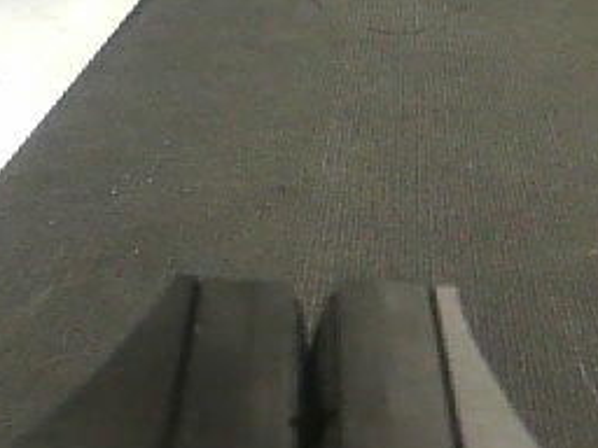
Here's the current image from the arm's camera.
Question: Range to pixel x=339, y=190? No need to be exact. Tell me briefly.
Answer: Pixel x=339, y=190 lies at roughly 20 in from the camera.

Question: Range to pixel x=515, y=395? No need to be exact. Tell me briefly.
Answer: Pixel x=515, y=395 lies at roughly 15 in from the camera.

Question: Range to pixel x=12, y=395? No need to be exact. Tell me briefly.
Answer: Pixel x=12, y=395 lies at roughly 15 in from the camera.

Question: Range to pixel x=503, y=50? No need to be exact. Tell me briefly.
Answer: Pixel x=503, y=50 lies at roughly 28 in from the camera.

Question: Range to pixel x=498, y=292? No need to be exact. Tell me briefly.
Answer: Pixel x=498, y=292 lies at roughly 17 in from the camera.

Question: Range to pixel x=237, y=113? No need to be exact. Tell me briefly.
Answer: Pixel x=237, y=113 lies at roughly 23 in from the camera.

